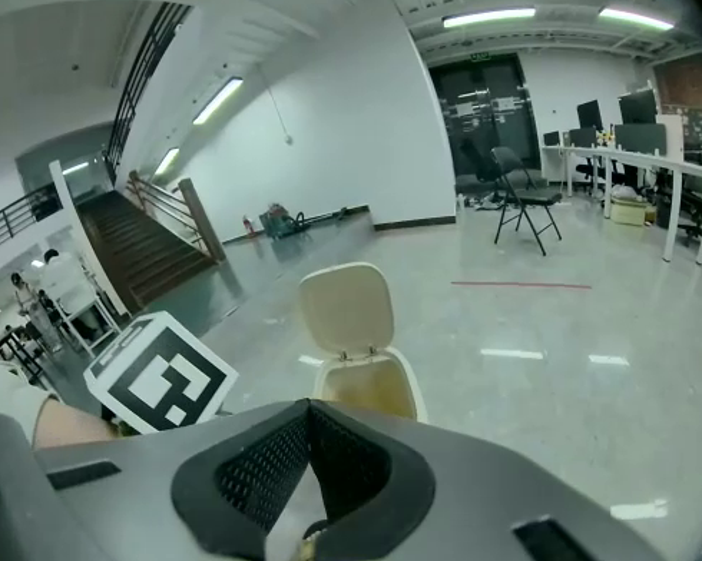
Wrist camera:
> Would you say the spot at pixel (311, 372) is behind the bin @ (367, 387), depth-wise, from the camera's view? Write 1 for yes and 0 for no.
1
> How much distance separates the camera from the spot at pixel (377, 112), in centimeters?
222.0 cm
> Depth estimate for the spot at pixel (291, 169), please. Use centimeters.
292.0 cm
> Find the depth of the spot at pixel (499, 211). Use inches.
100.2 in
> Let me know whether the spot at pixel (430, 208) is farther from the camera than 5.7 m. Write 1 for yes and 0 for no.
0
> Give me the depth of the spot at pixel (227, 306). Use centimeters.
121.0 cm
